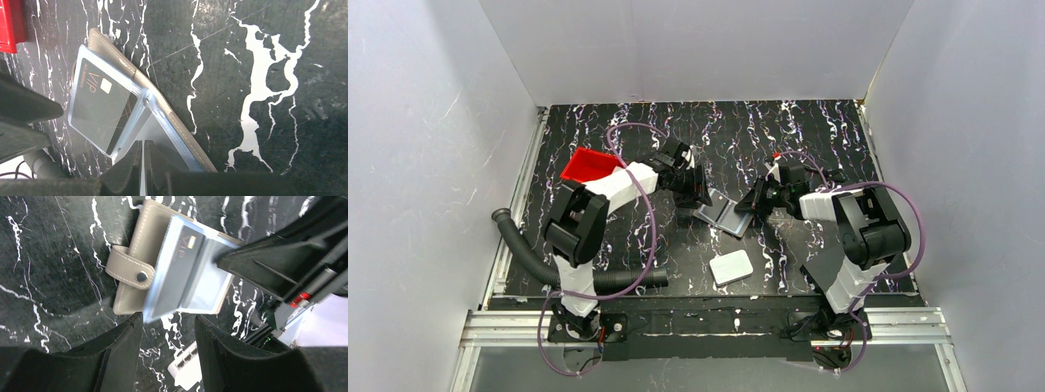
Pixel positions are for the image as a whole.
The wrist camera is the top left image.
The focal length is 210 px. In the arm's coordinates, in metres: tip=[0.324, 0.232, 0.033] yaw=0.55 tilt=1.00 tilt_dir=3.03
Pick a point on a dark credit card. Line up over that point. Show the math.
Dark credit card: pixel (103, 108)
Where the gripper would land: (161, 137)
Gap right in the image ~ -0.047 m
Gap up in the image ~ 0.017 m
Image right, in the arm's axes = (cos(yaw), sin(yaw)) = (cos(0.55), sin(0.55)) = (0.853, 0.523)
Image up, in the arm's axes = (-sin(yaw), cos(yaw)) = (-0.523, 0.853)
Move = gap right * image right + gap up * image up = -0.047 * (0.853, 0.523) + 0.017 * (-0.523, 0.853) = (-0.049, -0.010) m
Target = tip + move = (0.324, 0.232) + (-0.049, -0.010) = (0.275, 0.222) m
Distance to move = sqrt((-0.049)**2 + (-0.010)**2) = 0.050 m
Already lined up (within 0.02 m)? 0.050 >= 0.02, so no
